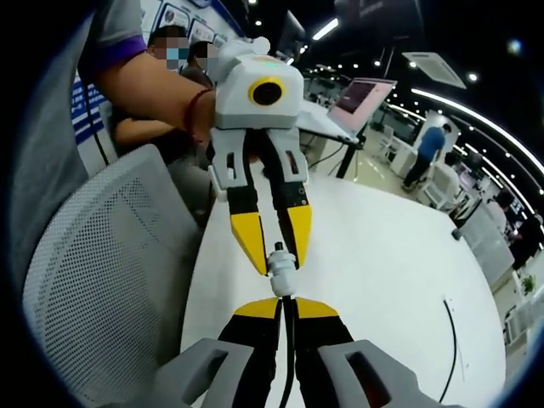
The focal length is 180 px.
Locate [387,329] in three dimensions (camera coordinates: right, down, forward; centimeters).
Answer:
(18.7, 20.5, 22.4)

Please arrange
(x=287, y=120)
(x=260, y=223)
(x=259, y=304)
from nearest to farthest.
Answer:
(x=259, y=304) < (x=260, y=223) < (x=287, y=120)

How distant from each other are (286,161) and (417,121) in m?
6.32

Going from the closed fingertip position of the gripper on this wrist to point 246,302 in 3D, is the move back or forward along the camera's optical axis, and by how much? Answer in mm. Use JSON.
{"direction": "forward", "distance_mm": 102}

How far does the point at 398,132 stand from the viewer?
14.338ft

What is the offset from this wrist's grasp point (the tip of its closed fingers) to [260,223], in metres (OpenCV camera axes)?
(-0.019, -0.053, 0.008)

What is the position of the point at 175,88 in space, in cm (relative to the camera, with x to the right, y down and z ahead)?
(-14.7, -17.4, 17.7)

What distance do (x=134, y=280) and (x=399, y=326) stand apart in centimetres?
42.0

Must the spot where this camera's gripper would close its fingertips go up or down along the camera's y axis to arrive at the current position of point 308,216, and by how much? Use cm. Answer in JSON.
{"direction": "up", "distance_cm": 5.8}

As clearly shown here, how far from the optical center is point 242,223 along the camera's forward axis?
0.429 ft

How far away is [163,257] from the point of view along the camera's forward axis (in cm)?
20.9

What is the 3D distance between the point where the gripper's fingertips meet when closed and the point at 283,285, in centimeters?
1.5

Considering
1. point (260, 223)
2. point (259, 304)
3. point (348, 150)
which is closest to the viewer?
point (259, 304)

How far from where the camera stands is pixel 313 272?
292 millimetres

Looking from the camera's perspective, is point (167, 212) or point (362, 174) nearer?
point (167, 212)

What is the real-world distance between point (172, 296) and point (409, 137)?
628.8cm

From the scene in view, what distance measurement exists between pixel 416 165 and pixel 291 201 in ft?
11.67

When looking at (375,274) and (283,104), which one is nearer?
(283,104)

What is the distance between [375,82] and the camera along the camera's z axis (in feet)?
1.42

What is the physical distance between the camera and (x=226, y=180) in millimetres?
139

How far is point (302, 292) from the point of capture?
0.26 m

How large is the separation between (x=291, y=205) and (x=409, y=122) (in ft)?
20.68

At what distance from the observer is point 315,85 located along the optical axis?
4.37 meters

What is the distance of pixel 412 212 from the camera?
0.59 meters

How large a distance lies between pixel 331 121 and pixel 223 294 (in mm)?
690

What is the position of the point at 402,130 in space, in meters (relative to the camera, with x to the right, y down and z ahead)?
(3.846, -2.576, 4.275)

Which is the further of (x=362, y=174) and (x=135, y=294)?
(x=362, y=174)
